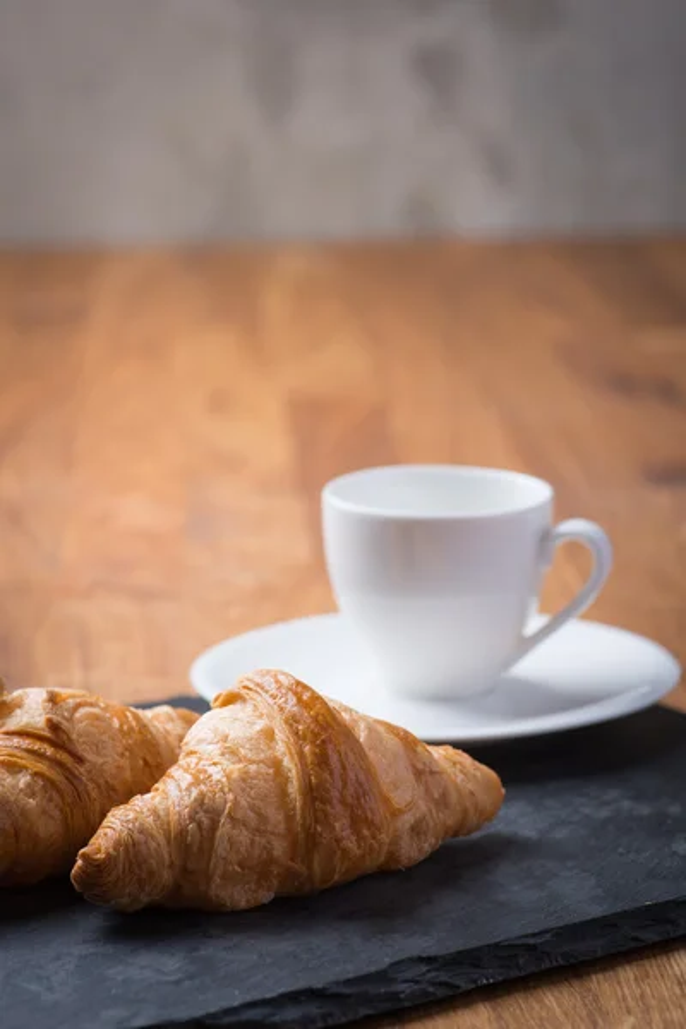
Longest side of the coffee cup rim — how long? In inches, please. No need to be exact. 3
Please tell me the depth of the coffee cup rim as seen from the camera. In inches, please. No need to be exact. 32
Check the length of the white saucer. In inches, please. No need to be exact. 6
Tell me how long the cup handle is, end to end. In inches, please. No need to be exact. 2
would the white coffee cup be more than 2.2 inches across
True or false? true
